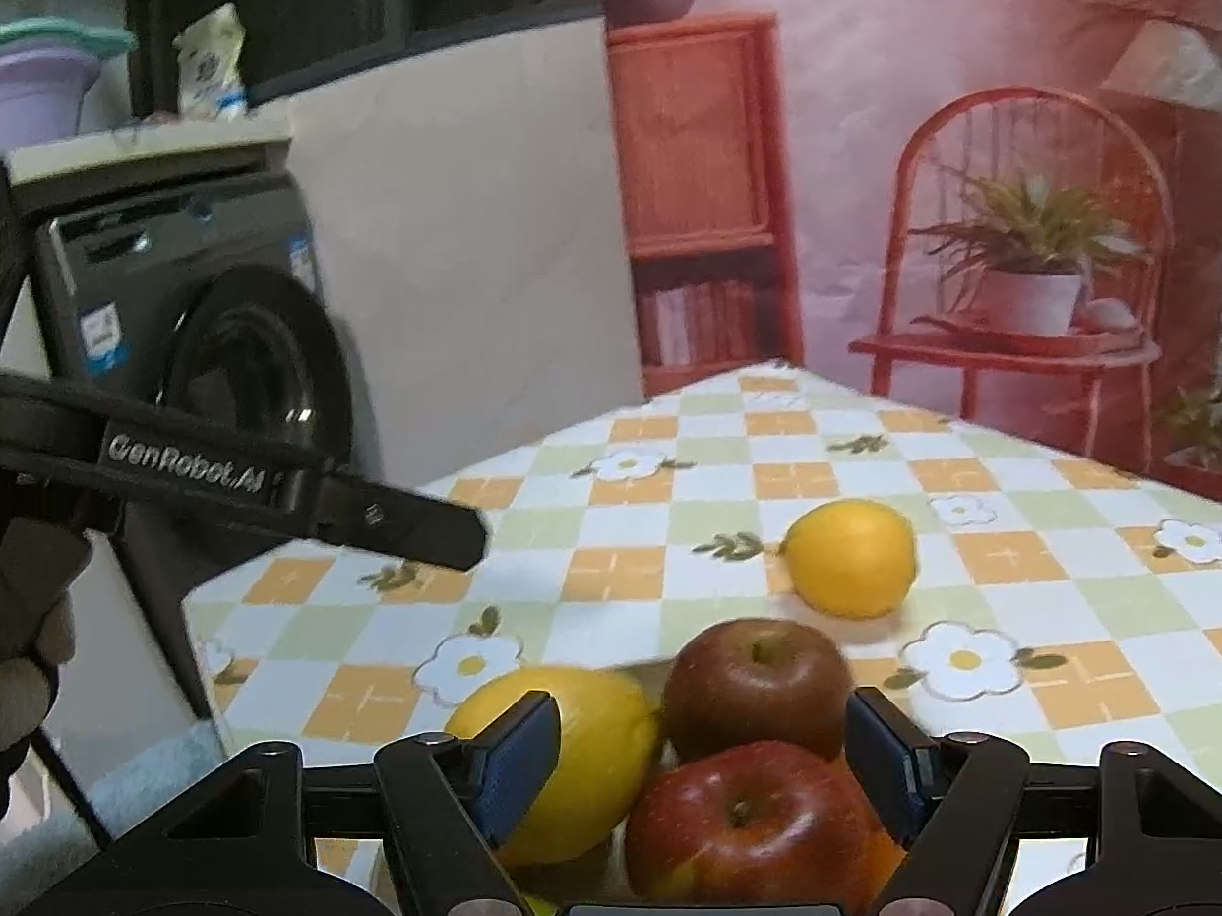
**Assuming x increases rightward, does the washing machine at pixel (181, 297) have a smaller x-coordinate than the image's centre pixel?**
yes

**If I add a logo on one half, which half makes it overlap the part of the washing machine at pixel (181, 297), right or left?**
left

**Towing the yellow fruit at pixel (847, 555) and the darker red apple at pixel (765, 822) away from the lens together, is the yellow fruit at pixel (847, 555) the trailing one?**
no

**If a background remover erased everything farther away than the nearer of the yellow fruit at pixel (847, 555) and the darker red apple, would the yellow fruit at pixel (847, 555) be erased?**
yes

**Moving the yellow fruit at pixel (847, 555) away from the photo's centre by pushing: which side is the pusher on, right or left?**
left

